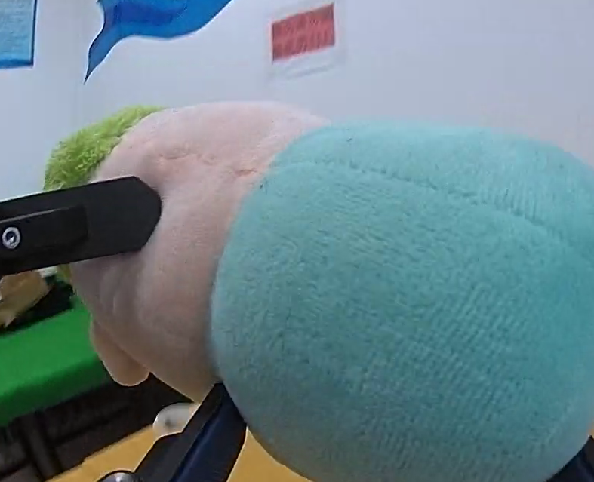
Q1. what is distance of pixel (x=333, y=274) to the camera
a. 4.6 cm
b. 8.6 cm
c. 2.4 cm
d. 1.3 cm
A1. b

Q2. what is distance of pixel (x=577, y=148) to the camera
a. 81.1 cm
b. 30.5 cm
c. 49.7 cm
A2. a

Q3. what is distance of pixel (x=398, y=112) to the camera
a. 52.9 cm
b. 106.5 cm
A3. b

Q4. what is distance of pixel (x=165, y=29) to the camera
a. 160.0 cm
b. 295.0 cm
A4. a

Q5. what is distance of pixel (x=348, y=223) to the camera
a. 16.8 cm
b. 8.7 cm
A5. b

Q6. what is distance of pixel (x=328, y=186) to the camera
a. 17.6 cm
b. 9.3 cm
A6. b

